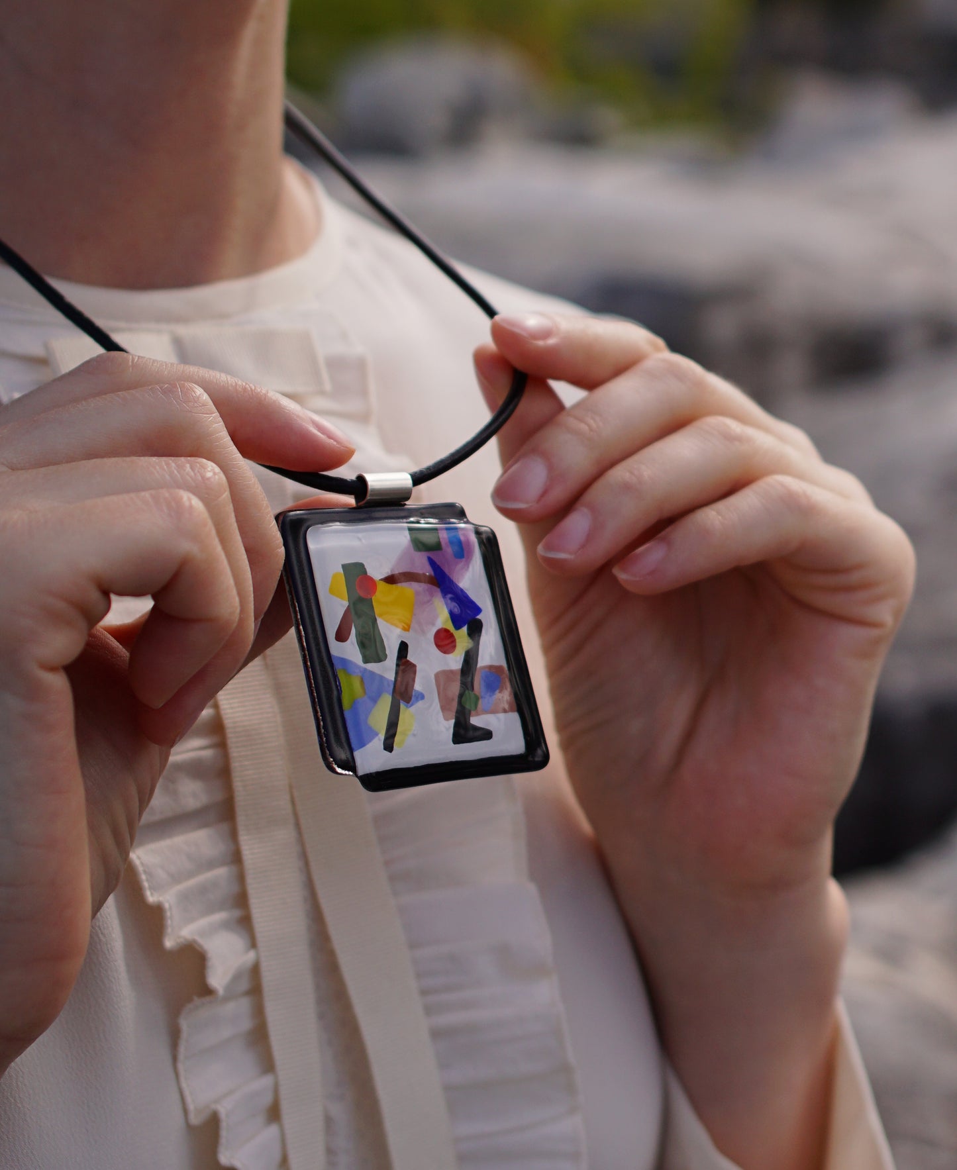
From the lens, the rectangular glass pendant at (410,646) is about 13.7 inches away.
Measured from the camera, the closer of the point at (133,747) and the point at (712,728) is the point at (133,747).
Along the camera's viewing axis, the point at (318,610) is 13.3 inches out.
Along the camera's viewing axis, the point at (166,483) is 11.6 inches out.
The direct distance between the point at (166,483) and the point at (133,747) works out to 2.2 inches.
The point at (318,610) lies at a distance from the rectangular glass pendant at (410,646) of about 0.9 inches.
